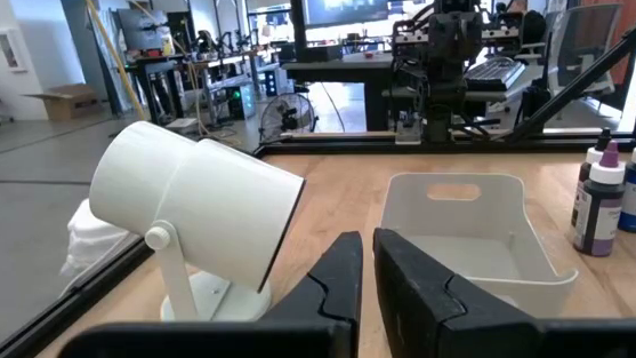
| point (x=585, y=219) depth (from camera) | 377 millimetres |
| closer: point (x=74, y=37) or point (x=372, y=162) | Point (x=372, y=162) |
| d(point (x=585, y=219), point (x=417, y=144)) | 388 millimetres |
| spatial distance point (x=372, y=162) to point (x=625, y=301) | 454 millimetres |
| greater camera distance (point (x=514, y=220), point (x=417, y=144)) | Point (x=417, y=144) |
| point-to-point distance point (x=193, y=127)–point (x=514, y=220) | 4505 millimetres |
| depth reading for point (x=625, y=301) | 319 millimetres |
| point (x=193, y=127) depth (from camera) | 4503 millimetres |
